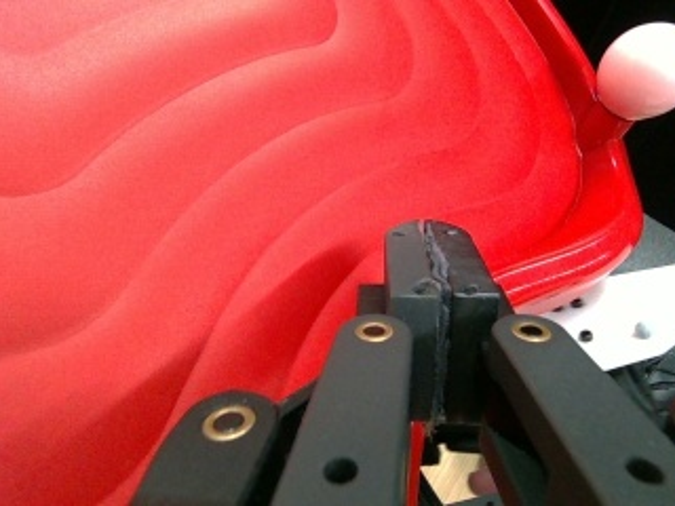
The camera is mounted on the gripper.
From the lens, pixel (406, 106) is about 130 mm away.
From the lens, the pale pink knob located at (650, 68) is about 134 mm away.
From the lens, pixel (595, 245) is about 128 mm away.
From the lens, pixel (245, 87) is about 107 mm away.
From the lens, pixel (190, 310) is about 93 mm away.
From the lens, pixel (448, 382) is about 81 mm away.
